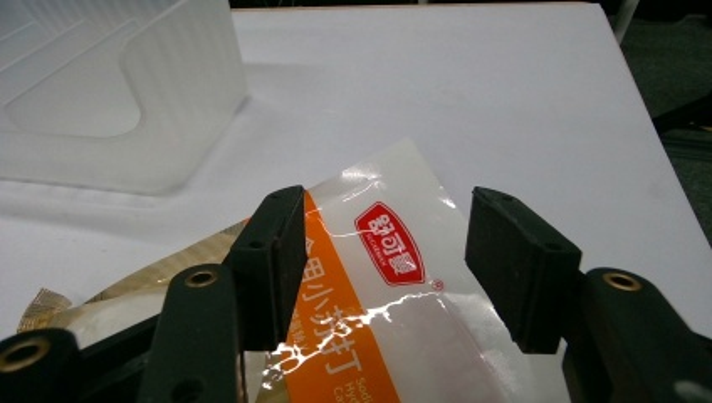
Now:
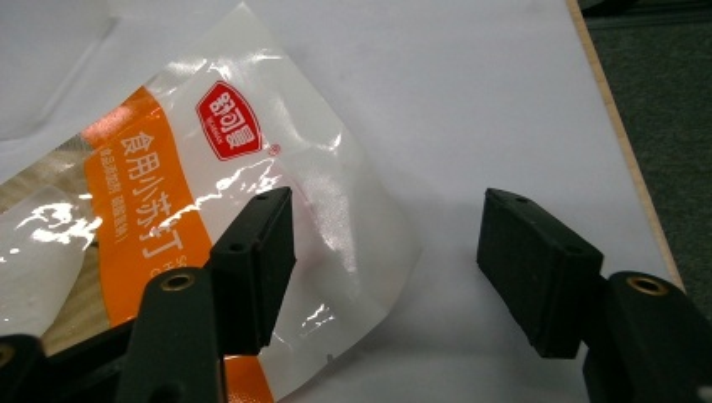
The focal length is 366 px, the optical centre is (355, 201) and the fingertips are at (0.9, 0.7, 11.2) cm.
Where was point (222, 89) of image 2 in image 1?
[381, 211]
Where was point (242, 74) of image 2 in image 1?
[401, 201]
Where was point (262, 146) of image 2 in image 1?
[426, 279]
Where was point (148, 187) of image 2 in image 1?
[318, 295]
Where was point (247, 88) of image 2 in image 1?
[406, 215]
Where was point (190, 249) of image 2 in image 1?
[368, 372]
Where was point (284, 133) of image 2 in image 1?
[445, 270]
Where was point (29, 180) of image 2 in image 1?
[191, 255]
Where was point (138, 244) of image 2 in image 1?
[320, 357]
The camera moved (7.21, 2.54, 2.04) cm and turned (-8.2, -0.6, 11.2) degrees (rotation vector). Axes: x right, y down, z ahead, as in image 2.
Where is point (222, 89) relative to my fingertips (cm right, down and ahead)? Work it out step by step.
In image 1: (381, 211)
Lens distortion: small
With the camera's turn undone = (381, 211) rotated by (8.2, 0.6, -11.2) degrees = (381, 153)
Disparity in x = 381 - 222 = 159 px
Pixels from centre = 381 - 355 = 26 px
Depth = (focal length · move right - pixels from centre · move ahead) / disparity = (366 · 7.21 - 26 · 2.04) / 159 = (2638.86 - 53.04) / 159 = 2585.82 / 159 = 16.3 cm
Right of the camera = (x - centre x) · depth / focal length = (222 - 355) · 16.3 / 366 = -5.9 cm
Down from the camera = (y - centre y) · depth / focal length = (89 - 201) · 16.3 / 366 = -5.0 cm
Offset = (right, down, depth) - fingertips = (-5.9, -5.0, 16.3) - (0.9, 0.7, 11.2) = (-6.8, -5.7, 5.1) cm
Would closing now pinch that exact spot? no
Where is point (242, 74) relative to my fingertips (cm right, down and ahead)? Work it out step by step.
In image 1: (401, 201)
Lens distortion: small
With the camera's turn undone = (401, 201) rotated by (8.2, 0.6, -11.2) degrees = (399, 139)
Disparity in x = 399 - 242 = 157 px
Pixels from centre = 399 - 355 = 44 px
Depth = (focal length · move right - pixels from centre · move ahead) / disparity = (366 · 7.21 - 44 · 2.04) / 157 = (2638.86 - 89.76) / 157 = 2549.1 / 157 = 16.2 cm
Right of the camera = (x - centre x) · depth / focal length = (242 - 355) · 16.2 / 366 = -5.0 cm
Down from the camera = (y - centre y) · depth / focal length = (74 - 201) · 16.2 / 366 = -5.6 cm
Offset = (right, down, depth) - fingertips = (-5.0, -5.6, 16.2) - (0.9, 0.7, 11.2) = (-5.9, -6.3, 5.0) cm
Would closing now pinch that exact spot? no
